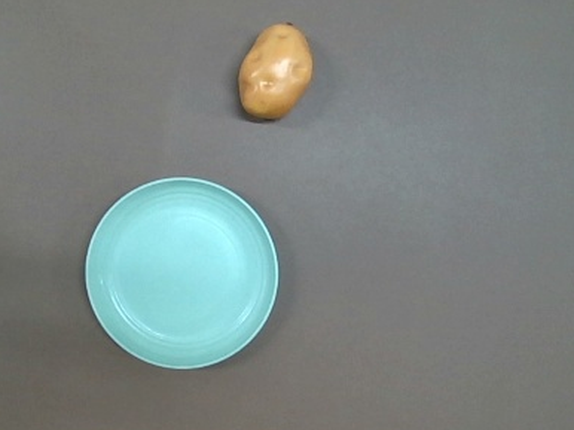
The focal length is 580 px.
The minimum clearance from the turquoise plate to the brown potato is 7.7 cm.
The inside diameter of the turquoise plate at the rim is 18.4 cm.
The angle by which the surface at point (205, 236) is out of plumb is 89°.
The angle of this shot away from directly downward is 5°.
